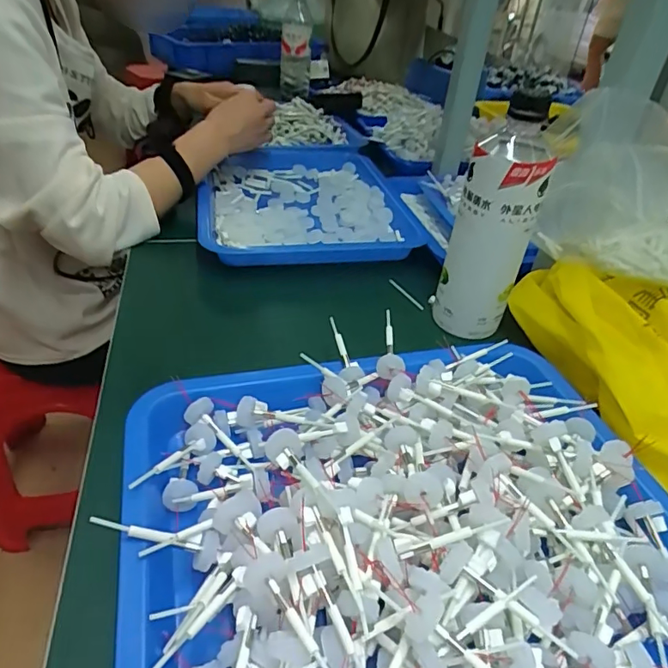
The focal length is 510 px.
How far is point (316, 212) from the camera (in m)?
0.66
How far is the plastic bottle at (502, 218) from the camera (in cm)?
45.1
